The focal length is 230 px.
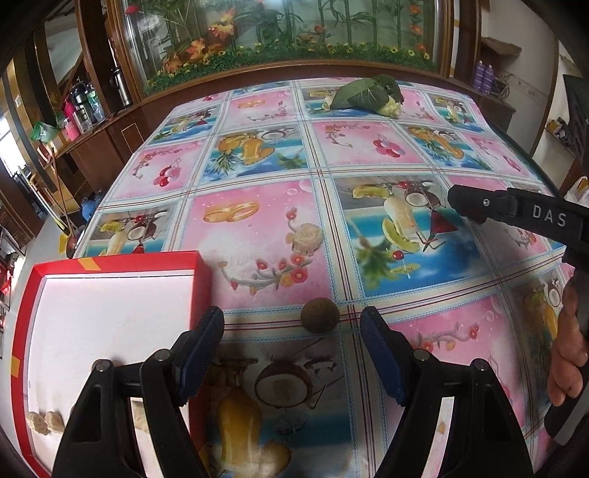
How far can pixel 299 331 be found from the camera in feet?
0.452

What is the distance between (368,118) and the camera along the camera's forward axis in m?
0.316

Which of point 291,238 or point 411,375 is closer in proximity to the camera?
point 411,375

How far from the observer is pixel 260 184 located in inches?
8.82

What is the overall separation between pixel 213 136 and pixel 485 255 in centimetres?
38.8

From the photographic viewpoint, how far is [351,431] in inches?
3.79

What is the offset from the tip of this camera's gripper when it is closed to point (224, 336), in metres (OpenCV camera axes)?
(-0.045, 0.024, 0.008)

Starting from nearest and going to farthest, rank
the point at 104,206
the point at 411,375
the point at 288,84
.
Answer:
1. the point at 411,375
2. the point at 104,206
3. the point at 288,84

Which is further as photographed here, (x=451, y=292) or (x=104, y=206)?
(x=104, y=206)

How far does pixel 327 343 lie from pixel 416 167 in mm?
221

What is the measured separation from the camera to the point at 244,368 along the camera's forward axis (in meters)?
0.125

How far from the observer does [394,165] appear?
230 mm

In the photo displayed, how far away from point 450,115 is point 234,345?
56.6 centimetres

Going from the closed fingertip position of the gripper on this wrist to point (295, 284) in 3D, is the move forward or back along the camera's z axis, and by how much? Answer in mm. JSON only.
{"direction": "forward", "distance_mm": 27}

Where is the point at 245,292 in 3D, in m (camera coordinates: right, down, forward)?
(-0.033, 0.031, 0.158)

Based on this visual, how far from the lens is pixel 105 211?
8.73 inches

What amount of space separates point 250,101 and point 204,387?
1.512ft

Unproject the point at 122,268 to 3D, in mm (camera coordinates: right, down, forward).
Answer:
(-143, 16, 152)

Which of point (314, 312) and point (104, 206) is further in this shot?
point (104, 206)

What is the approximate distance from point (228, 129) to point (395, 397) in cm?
38.6

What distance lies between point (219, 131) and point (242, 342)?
1.062 feet

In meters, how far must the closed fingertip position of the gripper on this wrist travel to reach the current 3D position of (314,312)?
0.014

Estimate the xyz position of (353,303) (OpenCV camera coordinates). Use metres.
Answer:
(0.041, 0.037, 0.146)

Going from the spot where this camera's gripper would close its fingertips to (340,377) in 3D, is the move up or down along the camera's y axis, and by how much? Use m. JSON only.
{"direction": "down", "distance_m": 0.042}

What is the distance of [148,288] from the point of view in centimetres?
15.5

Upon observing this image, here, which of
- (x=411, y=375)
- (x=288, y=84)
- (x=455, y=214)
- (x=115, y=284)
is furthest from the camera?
(x=288, y=84)

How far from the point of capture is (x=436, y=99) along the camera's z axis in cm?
35.4
